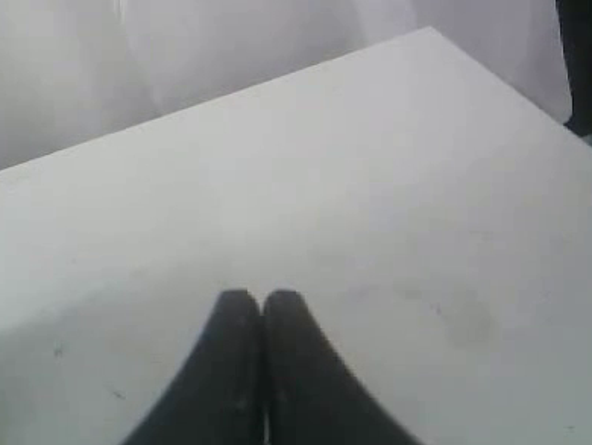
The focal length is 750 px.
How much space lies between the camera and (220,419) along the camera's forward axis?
0.269 feet

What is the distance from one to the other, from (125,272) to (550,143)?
319mm

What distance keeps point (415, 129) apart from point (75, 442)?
1.140ft

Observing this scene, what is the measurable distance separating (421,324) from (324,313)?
0.059 m

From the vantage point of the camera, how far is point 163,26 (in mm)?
756

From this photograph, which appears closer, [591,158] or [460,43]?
[591,158]

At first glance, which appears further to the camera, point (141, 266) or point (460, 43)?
point (460, 43)

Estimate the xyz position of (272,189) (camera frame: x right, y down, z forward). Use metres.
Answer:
(-0.019, -0.026, 0.591)

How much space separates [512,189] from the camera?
514 millimetres

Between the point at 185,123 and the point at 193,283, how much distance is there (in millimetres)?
258

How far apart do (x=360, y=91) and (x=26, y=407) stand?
1.301 feet

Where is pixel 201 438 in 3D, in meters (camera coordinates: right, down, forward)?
(-0.010, 0.022, 0.079)

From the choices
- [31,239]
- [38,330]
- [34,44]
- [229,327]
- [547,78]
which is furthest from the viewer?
[547,78]

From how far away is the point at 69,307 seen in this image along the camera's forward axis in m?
0.528

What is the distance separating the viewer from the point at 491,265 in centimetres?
46.0

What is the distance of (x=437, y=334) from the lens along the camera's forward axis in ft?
1.394

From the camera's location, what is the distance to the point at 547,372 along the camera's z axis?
1.274 feet

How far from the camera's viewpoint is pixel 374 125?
2.076ft

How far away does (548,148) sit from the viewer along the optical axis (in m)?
0.543

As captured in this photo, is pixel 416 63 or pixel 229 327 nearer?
pixel 229 327

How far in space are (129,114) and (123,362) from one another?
1.291 ft

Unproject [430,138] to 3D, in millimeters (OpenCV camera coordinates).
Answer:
(105, -66, 592)

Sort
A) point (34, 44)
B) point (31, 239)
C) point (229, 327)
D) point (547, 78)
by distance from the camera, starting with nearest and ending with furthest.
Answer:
point (229, 327) < point (31, 239) < point (34, 44) < point (547, 78)
